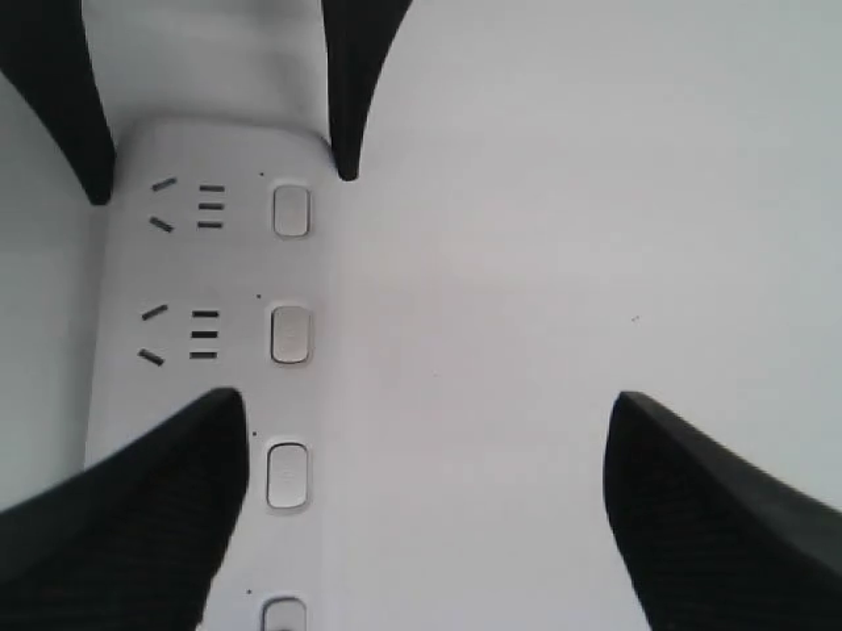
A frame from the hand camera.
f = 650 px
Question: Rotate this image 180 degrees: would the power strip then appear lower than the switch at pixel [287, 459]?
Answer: Yes

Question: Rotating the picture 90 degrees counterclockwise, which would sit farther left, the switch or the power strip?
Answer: The power strip

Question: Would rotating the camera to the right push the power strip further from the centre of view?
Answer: Yes

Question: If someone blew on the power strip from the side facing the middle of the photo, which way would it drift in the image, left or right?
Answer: Left

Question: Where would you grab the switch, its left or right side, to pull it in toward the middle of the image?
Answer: Right

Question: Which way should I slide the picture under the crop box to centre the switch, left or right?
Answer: Right

